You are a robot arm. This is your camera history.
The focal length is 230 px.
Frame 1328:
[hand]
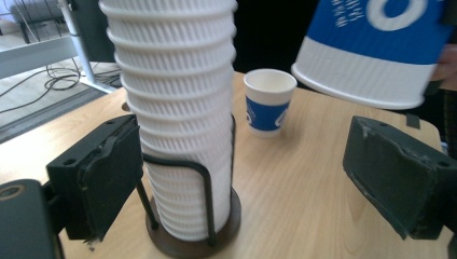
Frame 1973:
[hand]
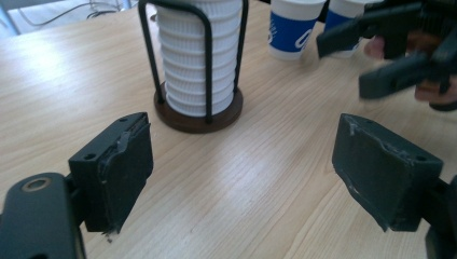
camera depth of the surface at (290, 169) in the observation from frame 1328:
33.3 cm
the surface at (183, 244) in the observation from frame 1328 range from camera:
23.4 cm
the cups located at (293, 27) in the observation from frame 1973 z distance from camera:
33.9 cm
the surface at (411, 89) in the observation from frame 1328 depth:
11.8 cm
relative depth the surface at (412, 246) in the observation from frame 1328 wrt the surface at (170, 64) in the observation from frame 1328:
12.2 cm
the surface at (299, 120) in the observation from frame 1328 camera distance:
43.3 cm
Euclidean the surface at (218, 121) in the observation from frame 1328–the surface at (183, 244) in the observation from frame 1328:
14.4 cm
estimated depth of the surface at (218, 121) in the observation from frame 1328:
16.5 cm
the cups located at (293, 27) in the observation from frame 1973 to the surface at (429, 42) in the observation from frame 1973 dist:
17.3 cm
